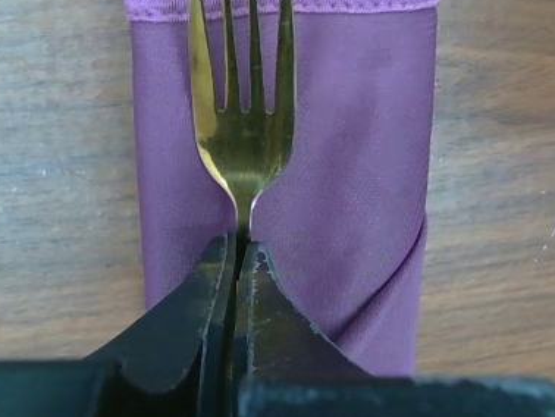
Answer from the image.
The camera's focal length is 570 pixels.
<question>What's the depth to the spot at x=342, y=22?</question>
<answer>13 cm or so.</answer>
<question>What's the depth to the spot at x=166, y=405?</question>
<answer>5 cm or so.</answer>
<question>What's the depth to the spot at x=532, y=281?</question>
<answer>20 cm or so.</answer>
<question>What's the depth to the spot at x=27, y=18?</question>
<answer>14 cm or so.</answer>
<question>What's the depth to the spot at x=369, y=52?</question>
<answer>14 cm or so.</answer>
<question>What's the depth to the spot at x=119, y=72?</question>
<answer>15 cm or so.</answer>
